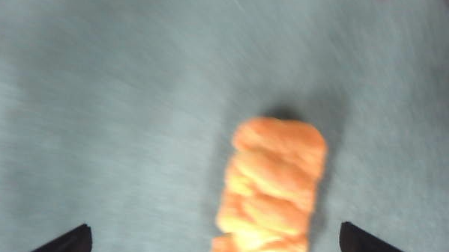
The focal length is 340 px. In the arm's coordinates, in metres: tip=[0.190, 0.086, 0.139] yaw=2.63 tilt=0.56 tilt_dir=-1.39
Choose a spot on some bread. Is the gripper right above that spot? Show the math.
Bread: at (270, 202)
Spot straight below the gripper: (269, 208)
Offset right in the image ~ 0.001 m
Offset up in the image ~ 0.004 m
Image right, in the arm's axes = (cos(yaw), sin(yaw)) = (cos(2.63), sin(2.63)) = (-0.872, 0.490)
Image up, in the arm's axes = (-sin(yaw), cos(yaw)) = (-0.490, -0.872)
Move = offset right * image right + offset up * image up = 0.001 * (-0.872, 0.490) + 0.004 * (-0.490, -0.872) = (-0.003, -0.003) m
Goal = tip + move = (0.190, 0.086) + (-0.003, -0.003) = (0.187, 0.083) m
Length of the move = sqrt((-0.003)**2 + (-0.003)**2) = 0.004 m
Lined up (within 0.02 m)? 0.004 < 0.02, so yes
